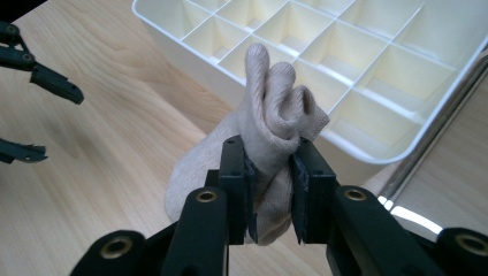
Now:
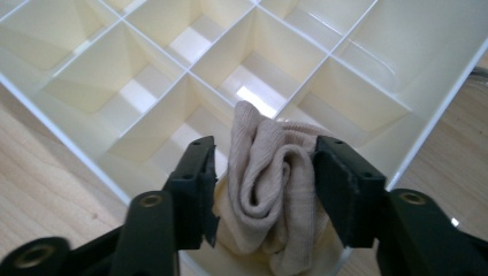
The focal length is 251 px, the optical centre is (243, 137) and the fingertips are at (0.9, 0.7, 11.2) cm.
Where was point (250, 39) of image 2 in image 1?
[328, 46]
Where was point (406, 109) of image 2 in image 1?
[452, 70]
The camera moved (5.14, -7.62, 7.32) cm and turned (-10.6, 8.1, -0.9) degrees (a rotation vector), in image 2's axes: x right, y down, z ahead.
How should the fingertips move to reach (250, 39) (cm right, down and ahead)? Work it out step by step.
Same point in image 1: (328, 46)
Lens distortion: small
With the camera's turn undone = (328, 46) rotated by (10.6, -8.1, 0.9) degrees = (297, -5)
Parallax in x = 297 - 250 = 47 px
Pixels from centre = 297 - 243 = 54 px
Depth = (focal length * move right - pixels from centre * move ahead) / parallax = (251 * 5.14 - 54 * 7.32) / 47 = (1290.14 - 395.28) / 47 = 894.86 / 47 = 19.0 cm
Right of the camera = (x - centre x) * depth / focal length = (250 - 243) * 19.0 / 251 = 0.5 cm
Down from the camera = (y - centre y) * depth / focal length = (39 - 137) * 19.0 / 251 = -7.4 cm
Offset = (right, down, depth) - fingertips = (0.5, -7.4, 19.0) - (0.9, 0.7, 11.2) = (-0.4, -8.1, 7.8) cm
Between the fingers? no
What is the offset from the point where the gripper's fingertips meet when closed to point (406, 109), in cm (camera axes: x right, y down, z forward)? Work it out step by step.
Same point in image 1: (452, 70)
Lens distortion: small
With the camera's turn undone = (452, 70) rotated by (10.6, -8.1, 0.9) degrees = (410, 30)
Parallax in y = 30 - 109 = -79 px
Pixels from centre = 30 - 137 = -107 px
Depth = (focal length * move down - pixels from centre * move ahead) / parallax = (251 * (-7.62) - (-107) * 7.32) / (-79) = (-1912.62 - (-783.24)) / (-79) = -1129.38 / (-79) = 14.3 cm
Right of the camera = (x - centre x) * depth / focal length = (406 - 243) * 14.3 / 251 = 9.3 cm
Down from the camera = (y - centre y) * depth / focal length = (109 - 137) * 14.3 / 251 = -1.6 cm
Offset = (right, down, depth) - fingertips = (9.3, -1.6, 14.3) - (0.9, 0.7, 11.2) = (8.4, -2.3, 3.1) cm
Between the fingers? no
